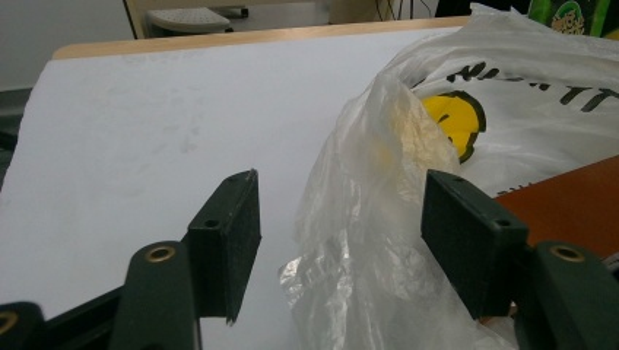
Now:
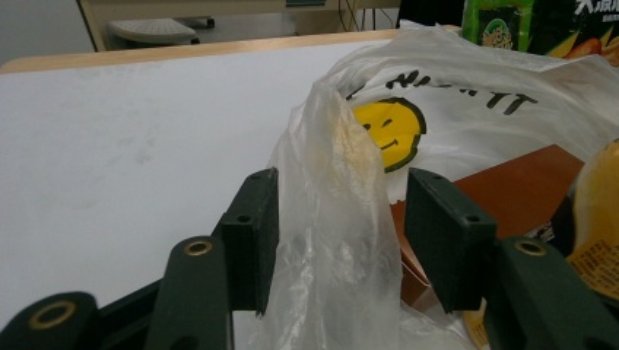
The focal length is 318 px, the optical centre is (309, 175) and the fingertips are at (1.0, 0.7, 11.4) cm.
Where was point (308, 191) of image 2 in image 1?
[366, 193]
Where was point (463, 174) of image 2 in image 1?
[527, 177]
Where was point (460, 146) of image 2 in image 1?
[523, 146]
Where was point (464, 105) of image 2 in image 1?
[534, 101]
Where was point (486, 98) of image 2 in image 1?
[561, 93]
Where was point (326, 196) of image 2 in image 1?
[392, 198]
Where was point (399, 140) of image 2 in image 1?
[453, 138]
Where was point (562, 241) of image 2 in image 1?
out of view
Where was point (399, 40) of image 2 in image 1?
[470, 27]
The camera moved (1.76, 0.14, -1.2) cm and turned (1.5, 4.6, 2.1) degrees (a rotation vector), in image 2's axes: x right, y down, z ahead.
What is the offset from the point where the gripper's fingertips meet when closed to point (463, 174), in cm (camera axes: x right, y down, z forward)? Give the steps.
Same point in image 1: (527, 177)
Lens distortion: small
Without the rotation = (527, 177) rotated by (-1.5, -4.6, -2.1) degrees = (491, 178)
Disparity in x = 491 - 463 = 28 px
Pixels from centre = 491 - 309 = 182 px
Depth = (focal length * move right - pixels from centre * move ahead) / disparity = (318 * 1.76 - 182 * (-1.2)) / 28 = (559.68 - (-218.4)) / 28 = 778.08 / 28 = 27.8 cm
Right of the camera = (x - centre x) * depth / focal length = (463 - 309) * 27.8 / 318 = 13.5 cm
Down from the camera = (y - centre y) * depth / focal length = (174 - 175) * 27.8 / 318 = -0.1 cm
Offset = (right, down, depth) - fingertips = (13.5, -0.1, 27.8) - (1.0, 0.7, 11.4) = (12.5, -0.8, 16.4) cm
Between the fingers? no
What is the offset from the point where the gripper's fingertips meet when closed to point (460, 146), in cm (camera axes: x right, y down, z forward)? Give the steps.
Same point in image 1: (523, 146)
Lens distortion: small
Without the rotation = (523, 146) rotated by (-1.5, -4.6, -2.1) degrees = (486, 149)
Disparity in x = 486 - 460 = 26 px
Pixels from centre = 486 - 309 = 177 px
Depth = (focal length * move right - pixels from centre * move ahead) / disparity = (318 * 1.76 - 177 * (-1.2)) / 26 = (559.68 - (-212.4)) / 26 = 772.08 / 26 = 29.7 cm
Right of the camera = (x - centre x) * depth / focal length = (460 - 309) * 29.7 / 318 = 14.1 cm
Down from the camera = (y - centre y) * depth / focal length = (146 - 175) * 29.7 / 318 = -2.7 cm
Offset = (right, down, depth) - fingertips = (14.1, -2.7, 29.7) - (1.0, 0.7, 11.4) = (13.1, -3.4, 18.3) cm
Between the fingers? no
